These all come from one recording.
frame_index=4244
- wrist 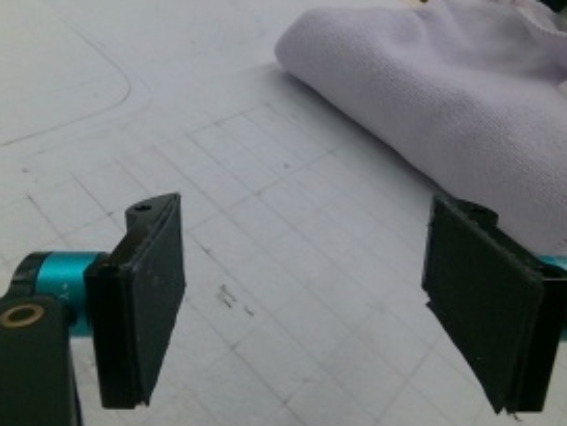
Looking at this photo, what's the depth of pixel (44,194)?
17.0 cm.

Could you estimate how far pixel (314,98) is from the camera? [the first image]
27.6 cm.

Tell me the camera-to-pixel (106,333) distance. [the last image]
7.3 cm.

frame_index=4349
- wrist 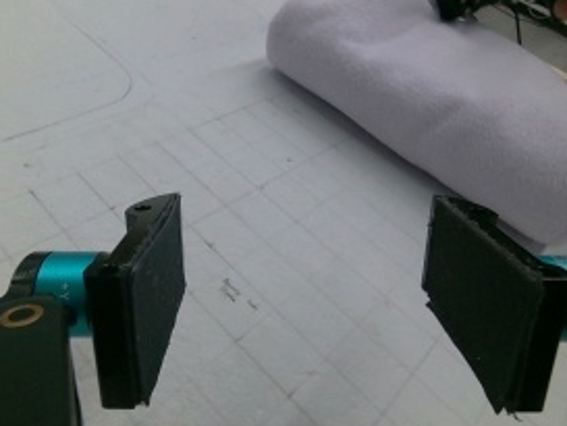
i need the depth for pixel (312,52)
24.4 cm.

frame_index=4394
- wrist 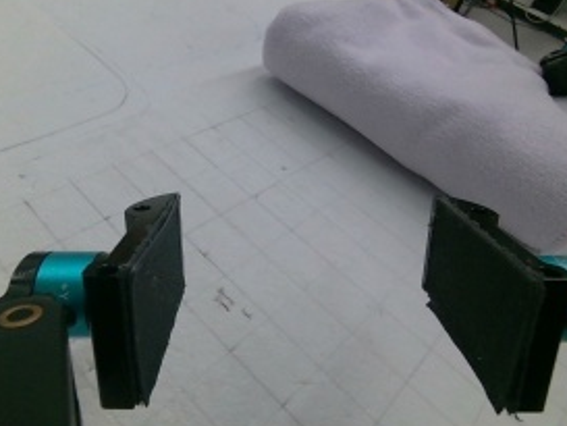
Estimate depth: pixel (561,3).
283.9 cm.

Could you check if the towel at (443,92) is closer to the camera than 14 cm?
No.

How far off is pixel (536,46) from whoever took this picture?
262.2 cm.

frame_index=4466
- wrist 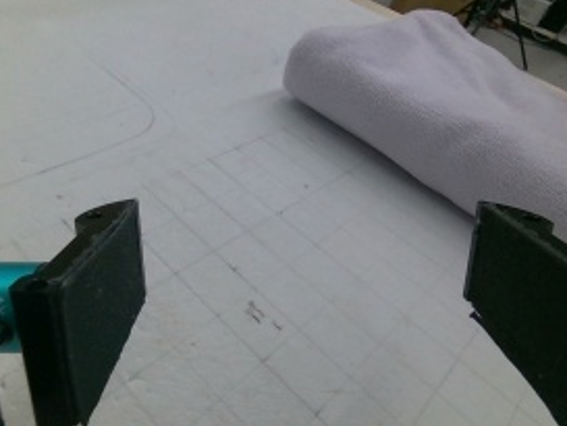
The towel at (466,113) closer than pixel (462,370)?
No.

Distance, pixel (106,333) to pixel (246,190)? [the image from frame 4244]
13.4 cm.

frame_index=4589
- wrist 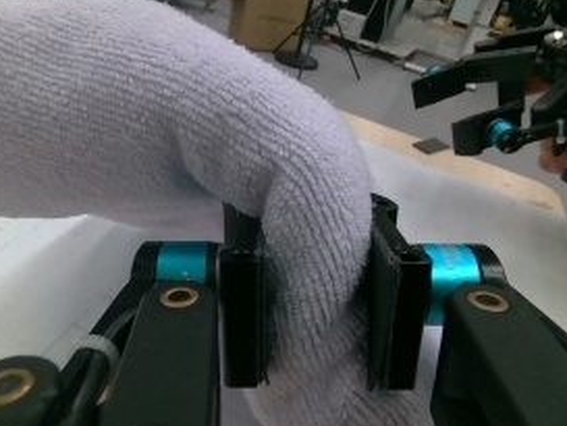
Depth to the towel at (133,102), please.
8.2 cm.

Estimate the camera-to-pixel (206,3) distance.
332.7 cm.

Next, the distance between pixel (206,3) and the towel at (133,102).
364.1 cm.

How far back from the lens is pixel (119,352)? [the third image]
7.2 cm.

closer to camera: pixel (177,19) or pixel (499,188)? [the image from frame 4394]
Pixel (499,188).

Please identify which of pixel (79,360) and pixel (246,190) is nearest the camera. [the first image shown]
Pixel (79,360).

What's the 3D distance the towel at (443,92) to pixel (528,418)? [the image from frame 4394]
14.3 cm.

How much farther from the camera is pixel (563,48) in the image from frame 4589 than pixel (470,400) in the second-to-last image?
12.6 cm.

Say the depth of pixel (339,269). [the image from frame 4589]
8.2 cm.

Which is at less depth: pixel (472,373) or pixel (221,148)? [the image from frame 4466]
Pixel (472,373).

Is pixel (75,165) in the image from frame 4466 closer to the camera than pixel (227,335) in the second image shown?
No.

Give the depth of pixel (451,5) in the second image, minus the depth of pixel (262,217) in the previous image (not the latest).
10.4 cm.

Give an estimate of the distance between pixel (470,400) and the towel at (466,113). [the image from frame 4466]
13.6 cm.

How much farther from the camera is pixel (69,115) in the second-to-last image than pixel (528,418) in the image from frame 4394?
6.5 cm.

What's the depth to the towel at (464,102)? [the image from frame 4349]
21.3 cm.

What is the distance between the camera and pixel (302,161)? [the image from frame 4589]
8.3 cm.

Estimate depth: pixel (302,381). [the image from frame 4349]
14.6 cm.

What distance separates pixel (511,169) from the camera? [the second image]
20.4 cm.

